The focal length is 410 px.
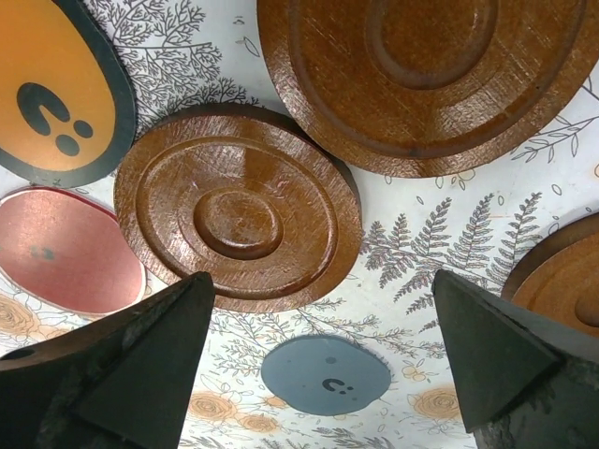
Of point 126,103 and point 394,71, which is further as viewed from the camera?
point 126,103

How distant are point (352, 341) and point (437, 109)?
0.150m

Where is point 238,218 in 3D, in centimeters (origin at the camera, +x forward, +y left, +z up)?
(18.5, 2.7, 0.3)

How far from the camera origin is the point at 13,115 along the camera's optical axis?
0.170 metres

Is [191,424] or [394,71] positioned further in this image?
[191,424]

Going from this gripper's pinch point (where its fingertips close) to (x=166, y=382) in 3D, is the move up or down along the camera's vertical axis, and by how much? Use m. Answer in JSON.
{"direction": "down", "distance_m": 0.022}

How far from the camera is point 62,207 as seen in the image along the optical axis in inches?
7.76

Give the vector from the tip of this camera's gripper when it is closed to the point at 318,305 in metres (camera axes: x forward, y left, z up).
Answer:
(0.074, -0.002, -0.025)

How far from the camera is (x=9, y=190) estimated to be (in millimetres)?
196

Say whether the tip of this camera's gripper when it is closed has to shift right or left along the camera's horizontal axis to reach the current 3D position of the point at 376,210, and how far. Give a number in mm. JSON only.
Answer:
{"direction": "right", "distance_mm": 26}

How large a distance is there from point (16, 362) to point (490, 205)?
0.169 m

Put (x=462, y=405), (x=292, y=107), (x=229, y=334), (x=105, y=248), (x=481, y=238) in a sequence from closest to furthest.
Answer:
(x=462, y=405), (x=292, y=107), (x=481, y=238), (x=105, y=248), (x=229, y=334)

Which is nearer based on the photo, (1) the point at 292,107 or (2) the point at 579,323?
(1) the point at 292,107

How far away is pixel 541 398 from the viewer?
2.86 inches

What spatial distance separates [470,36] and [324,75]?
0.160 ft

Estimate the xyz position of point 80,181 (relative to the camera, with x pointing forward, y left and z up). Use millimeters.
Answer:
(187, 97, 19)

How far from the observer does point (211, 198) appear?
0.585ft

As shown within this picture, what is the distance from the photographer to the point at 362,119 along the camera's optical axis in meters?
0.146

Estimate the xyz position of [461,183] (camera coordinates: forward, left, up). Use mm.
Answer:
(167, -69, 17)

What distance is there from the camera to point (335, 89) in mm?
141

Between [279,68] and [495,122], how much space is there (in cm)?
7.8

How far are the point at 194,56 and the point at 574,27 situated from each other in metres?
0.125

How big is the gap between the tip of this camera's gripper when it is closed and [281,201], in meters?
0.041

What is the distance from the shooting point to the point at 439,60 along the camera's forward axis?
13.3 cm

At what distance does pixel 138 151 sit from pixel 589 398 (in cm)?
16.1

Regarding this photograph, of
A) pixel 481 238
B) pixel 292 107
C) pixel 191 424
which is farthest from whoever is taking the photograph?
pixel 191 424

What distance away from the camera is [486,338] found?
0.098 m
